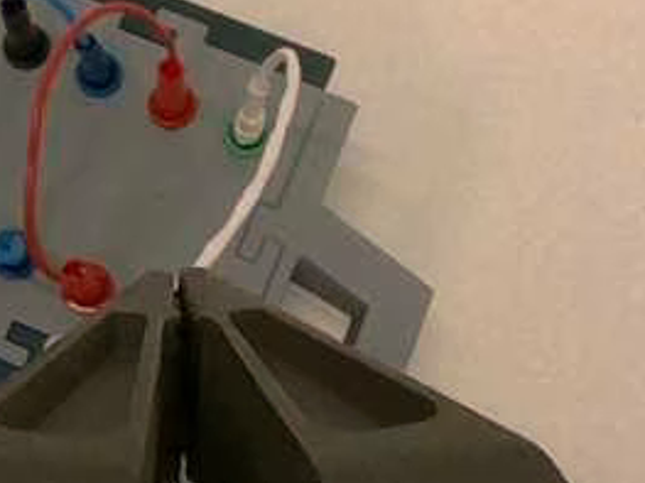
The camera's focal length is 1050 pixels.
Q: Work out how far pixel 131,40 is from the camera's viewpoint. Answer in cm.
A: About 29.0 cm from the camera.
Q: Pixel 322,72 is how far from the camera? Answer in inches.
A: It's about 11.7 in away.
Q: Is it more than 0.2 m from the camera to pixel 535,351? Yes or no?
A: Yes
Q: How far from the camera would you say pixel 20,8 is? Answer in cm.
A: Estimated at 26.6 cm.
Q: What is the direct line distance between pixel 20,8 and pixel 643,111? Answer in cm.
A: Looks like 23.5 cm.
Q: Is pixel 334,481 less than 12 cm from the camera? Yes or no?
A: Yes
